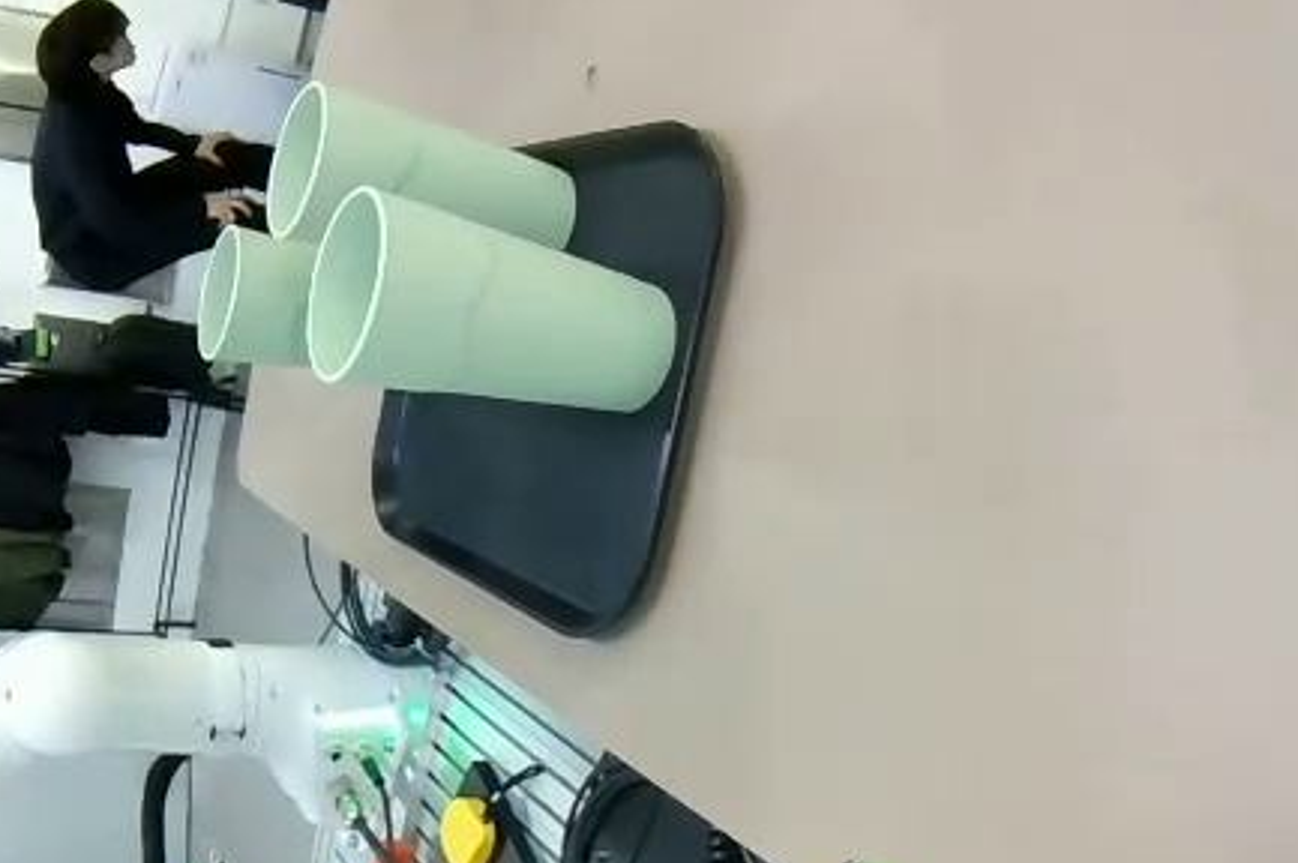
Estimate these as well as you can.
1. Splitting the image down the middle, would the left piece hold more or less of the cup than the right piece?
More
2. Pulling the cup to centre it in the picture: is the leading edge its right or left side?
Right
